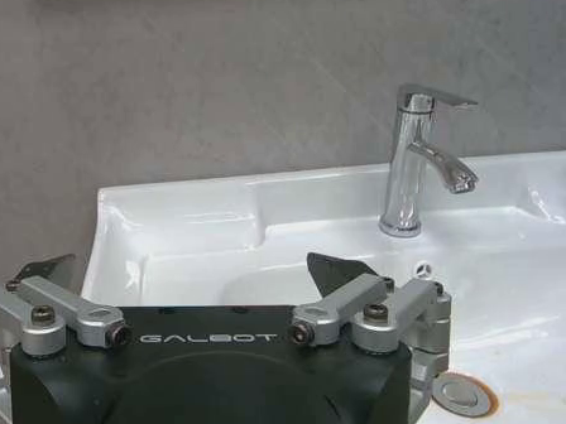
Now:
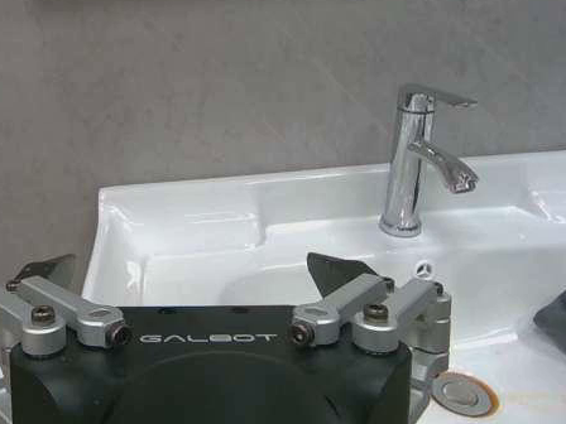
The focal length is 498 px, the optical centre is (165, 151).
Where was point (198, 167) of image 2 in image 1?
[198, 167]
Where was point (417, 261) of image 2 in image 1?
[417, 262]
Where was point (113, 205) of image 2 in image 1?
[112, 205]
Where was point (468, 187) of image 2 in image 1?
[467, 187]
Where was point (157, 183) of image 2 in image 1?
[156, 183]
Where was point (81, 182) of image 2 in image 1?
[80, 182]
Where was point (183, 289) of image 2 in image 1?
[183, 289]
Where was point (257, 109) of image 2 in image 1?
[256, 109]
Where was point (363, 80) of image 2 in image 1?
[362, 80]
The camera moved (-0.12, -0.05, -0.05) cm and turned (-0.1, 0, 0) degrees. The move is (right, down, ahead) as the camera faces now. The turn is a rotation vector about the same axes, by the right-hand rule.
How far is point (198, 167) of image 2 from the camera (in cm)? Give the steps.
Match in image 1: (198, 167)
Lens distortion: small
With the camera's turn undone = (198, 167) rotated by (0.1, 0, 0) degrees = (198, 166)
Disparity in y = 166 - 167 = -1 px, too small to triangulate
Estimated depth ≈ 68.5 cm
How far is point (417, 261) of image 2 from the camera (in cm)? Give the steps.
Match in image 1: (417, 262)
Lens distortion: small
With the camera's turn undone = (417, 262) rotated by (0.1, 0, 0) degrees = (417, 261)
Disparity in x = 417 - 417 = 0 px, too small to triangulate
Estimated depth ≈ 60.0 cm
